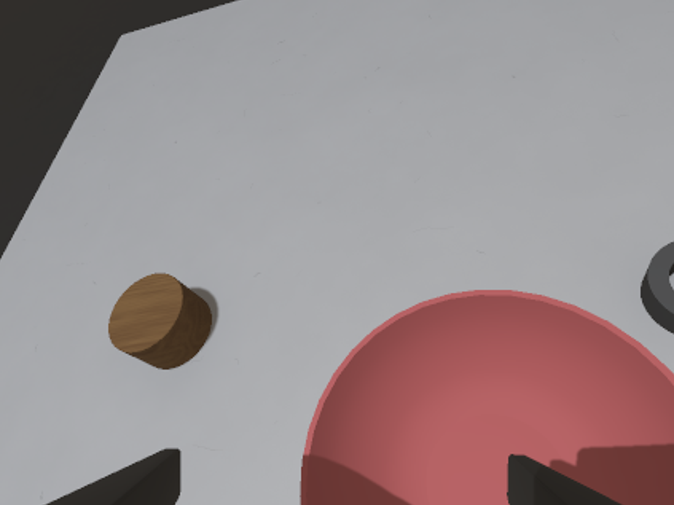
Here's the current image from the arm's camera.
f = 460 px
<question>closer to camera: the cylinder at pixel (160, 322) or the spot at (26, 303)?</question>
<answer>cylinder at pixel (160, 322)</answer>
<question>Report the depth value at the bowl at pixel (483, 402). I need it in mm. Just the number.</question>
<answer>243</answer>
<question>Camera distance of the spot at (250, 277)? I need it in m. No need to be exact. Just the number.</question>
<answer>0.35</answer>
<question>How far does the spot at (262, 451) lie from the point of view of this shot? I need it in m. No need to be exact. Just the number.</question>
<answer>0.28</answer>
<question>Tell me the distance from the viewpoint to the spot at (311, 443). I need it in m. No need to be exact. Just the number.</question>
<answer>0.22</answer>
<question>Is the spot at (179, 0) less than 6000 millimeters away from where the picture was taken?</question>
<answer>Yes.</answer>
